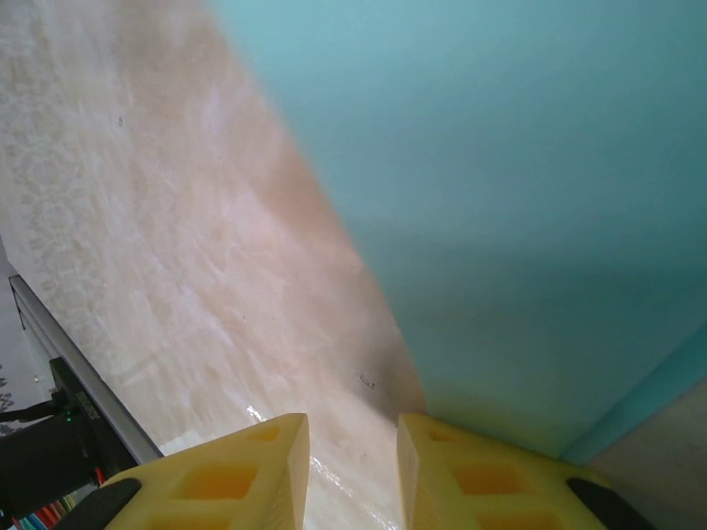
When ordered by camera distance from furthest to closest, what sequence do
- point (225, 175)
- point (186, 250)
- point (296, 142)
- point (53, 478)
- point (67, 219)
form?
point (53, 478)
point (67, 219)
point (186, 250)
point (225, 175)
point (296, 142)

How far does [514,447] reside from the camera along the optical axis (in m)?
0.07

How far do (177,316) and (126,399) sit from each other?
5.27 inches

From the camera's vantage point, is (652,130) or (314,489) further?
(314,489)

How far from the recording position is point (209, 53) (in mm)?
111

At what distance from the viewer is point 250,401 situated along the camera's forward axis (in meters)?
0.14

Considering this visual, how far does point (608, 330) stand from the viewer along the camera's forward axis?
6.0 cm

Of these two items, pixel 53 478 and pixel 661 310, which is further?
pixel 53 478

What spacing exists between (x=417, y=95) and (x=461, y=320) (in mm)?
39

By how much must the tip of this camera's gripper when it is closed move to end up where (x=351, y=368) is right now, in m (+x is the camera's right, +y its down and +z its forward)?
(-0.001, -0.012, 0.009)

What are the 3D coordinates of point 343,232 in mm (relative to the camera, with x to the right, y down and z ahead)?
(-2, -8, 93)

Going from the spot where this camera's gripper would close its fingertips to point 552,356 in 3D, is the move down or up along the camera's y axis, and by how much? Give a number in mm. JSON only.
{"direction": "up", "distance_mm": 22}

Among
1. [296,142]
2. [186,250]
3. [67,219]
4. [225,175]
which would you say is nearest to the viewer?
[296,142]

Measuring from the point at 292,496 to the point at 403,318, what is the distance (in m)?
0.04

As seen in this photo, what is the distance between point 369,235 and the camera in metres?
0.09

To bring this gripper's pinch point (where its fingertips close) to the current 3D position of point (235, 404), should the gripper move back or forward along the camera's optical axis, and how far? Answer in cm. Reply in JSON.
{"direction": "forward", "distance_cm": 5.9}

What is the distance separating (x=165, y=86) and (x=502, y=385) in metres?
0.13

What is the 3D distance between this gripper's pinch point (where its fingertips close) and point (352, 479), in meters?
0.03

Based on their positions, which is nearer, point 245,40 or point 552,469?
point 552,469

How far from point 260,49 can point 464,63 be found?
0.173ft

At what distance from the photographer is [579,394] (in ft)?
0.21

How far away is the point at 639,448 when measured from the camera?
0.06 meters

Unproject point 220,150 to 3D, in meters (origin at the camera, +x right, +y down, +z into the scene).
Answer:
(-0.037, -0.033, 0.119)

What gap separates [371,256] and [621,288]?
0.148 feet

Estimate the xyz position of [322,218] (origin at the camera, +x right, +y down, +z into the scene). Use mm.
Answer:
(-7, -11, 96)

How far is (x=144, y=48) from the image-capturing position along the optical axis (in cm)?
13.6

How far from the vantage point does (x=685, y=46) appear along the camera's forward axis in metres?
0.05
